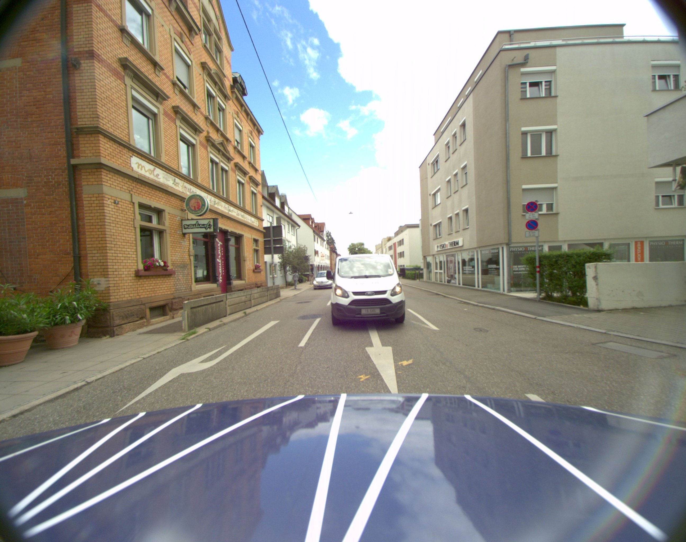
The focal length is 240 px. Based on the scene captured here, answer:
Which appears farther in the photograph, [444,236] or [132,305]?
[444,236]

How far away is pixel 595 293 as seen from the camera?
692cm

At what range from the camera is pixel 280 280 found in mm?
27362

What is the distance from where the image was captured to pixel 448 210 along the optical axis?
18141mm

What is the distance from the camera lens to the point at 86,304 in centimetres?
557

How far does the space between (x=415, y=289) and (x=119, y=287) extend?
16.3 metres

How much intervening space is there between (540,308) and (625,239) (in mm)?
7796

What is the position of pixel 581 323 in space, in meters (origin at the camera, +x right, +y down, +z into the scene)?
(6.37, 1.34, 6.48)

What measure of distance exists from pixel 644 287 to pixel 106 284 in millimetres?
14527

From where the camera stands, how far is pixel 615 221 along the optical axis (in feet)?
37.7

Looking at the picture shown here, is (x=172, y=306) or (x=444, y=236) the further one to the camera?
(x=444, y=236)

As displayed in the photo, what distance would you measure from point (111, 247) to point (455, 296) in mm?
13881

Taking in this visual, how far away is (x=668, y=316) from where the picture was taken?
21.1ft

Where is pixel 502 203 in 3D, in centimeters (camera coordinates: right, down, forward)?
(773, -345, 1179)

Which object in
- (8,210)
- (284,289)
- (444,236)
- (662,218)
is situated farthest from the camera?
(284,289)

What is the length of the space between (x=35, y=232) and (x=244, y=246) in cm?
820

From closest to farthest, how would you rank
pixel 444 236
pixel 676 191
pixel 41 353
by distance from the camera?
pixel 41 353
pixel 676 191
pixel 444 236

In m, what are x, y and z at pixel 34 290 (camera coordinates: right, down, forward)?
(-7.81, 0.44, 6.07)

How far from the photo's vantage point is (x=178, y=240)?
8.64 metres

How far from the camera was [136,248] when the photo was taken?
686cm

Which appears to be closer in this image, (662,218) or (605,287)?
(605,287)

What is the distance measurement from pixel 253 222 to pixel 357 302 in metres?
12.4

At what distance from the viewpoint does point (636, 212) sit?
37.5 feet
